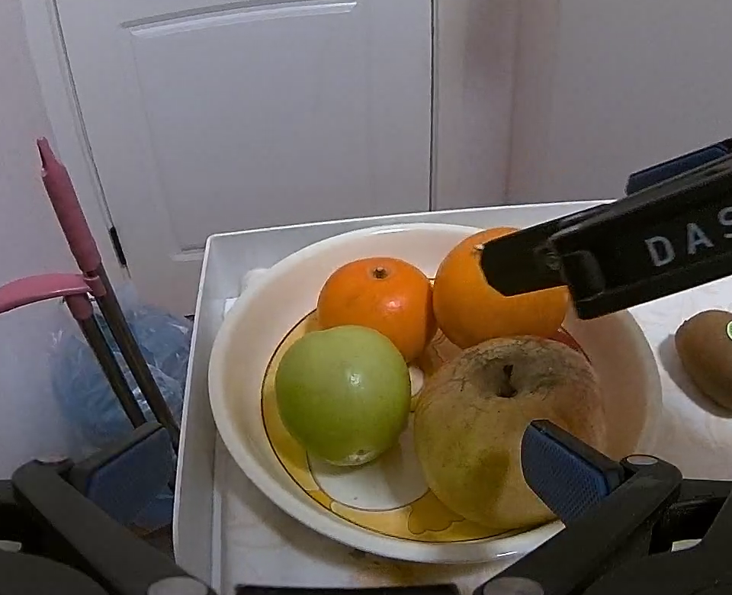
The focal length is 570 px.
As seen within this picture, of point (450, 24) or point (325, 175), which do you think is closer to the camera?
point (450, 24)

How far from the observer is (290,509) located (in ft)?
0.608

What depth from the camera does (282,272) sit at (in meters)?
0.293

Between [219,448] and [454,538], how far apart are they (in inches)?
4.08

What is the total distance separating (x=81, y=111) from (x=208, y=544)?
1143 mm

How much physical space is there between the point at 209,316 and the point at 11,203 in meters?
0.851

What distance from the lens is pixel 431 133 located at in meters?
1.240

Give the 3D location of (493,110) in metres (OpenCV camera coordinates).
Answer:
(0.292, -0.422, 1.223)

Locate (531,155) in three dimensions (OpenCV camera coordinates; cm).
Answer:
(36.2, -31.0, 118.3)

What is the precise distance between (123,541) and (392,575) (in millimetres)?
154

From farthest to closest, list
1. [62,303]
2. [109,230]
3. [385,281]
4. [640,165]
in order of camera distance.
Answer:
[109,230] > [62,303] > [640,165] > [385,281]

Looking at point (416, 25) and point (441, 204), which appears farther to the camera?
point (441, 204)

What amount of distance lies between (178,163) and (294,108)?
0.943 feet

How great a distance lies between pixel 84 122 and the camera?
1086 millimetres

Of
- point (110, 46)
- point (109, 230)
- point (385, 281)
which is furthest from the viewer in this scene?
point (109, 230)

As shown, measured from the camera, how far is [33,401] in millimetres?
905

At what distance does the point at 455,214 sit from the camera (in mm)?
332

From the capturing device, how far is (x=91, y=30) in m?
0.966

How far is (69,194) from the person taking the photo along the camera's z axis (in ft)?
1.248

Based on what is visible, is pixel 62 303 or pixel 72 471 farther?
pixel 62 303

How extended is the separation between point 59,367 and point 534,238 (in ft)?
2.884

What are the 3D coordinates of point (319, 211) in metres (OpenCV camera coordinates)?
(-0.108, -0.202, 1.329)

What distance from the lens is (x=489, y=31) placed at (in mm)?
1099
